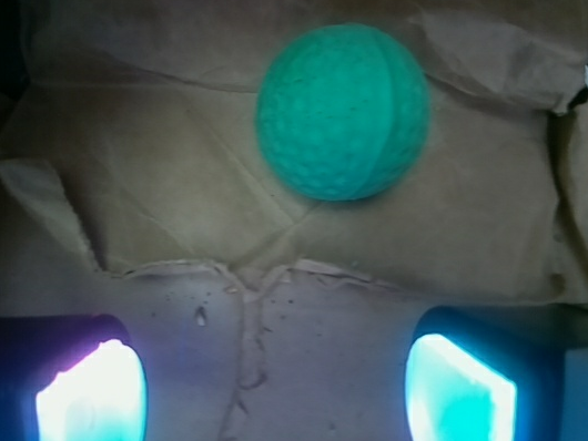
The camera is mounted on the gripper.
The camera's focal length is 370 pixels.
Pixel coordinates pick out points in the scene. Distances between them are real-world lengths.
> Work out how far pixel <526, 90> is from pixel <99, 218>.
0.12 meters
> What depth does the camera see pixel <99, 218> at?
0.08 meters
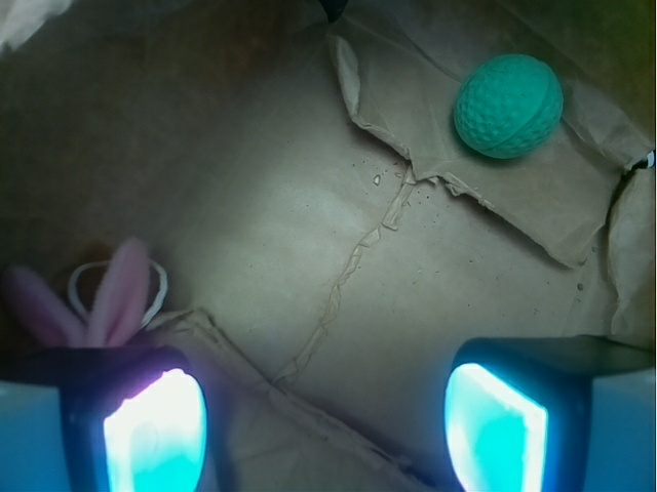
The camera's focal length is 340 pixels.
> Work out how far pixel <370, 201> is from pixel <397, 153>.
0.03 meters
> What depth does the camera see pixel <237, 305> at?
0.14 meters
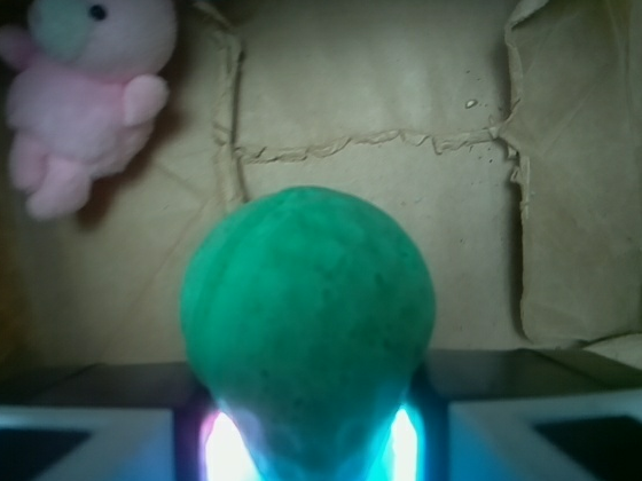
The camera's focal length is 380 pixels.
> Work out how far pixel <15, 17> is from pixel <34, 47>.
0.04 meters
> What depth does the camera see pixel <257, 162> at?
0.15 meters
